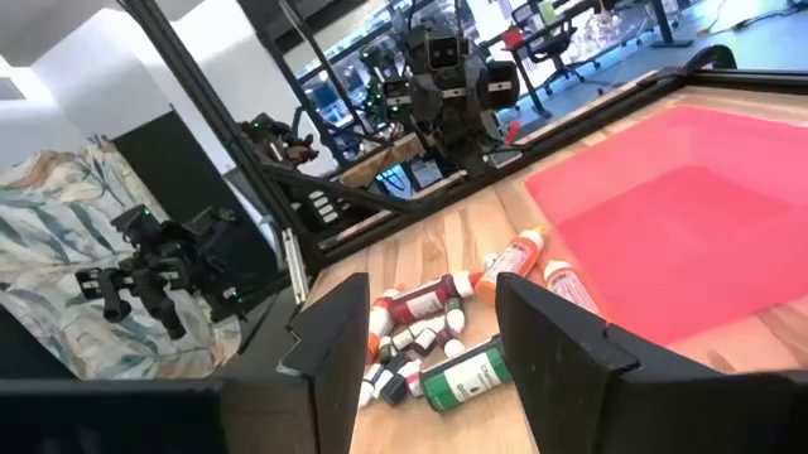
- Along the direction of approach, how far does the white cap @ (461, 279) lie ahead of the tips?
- 30.2 cm.
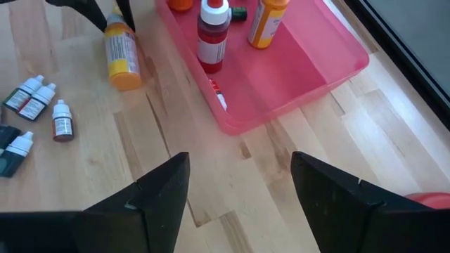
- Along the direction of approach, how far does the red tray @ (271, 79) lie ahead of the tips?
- 21.7 cm.
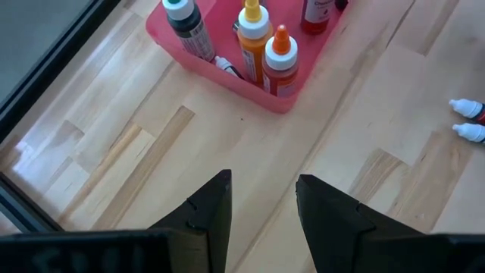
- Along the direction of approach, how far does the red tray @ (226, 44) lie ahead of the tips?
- 24.8 cm.
